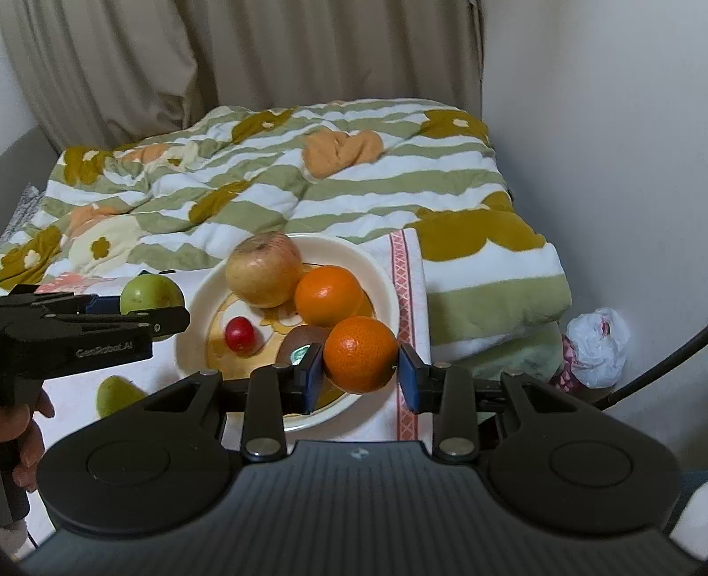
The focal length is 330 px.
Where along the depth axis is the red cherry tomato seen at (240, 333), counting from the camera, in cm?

About 27.0 cm.

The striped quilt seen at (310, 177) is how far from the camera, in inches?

It's about 31.1 in away.

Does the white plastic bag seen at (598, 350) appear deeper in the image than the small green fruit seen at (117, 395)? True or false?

True

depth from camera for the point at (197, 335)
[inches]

Depth: 11.2 in.

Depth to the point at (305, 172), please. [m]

0.781 m or so.

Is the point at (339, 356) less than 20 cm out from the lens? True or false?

True

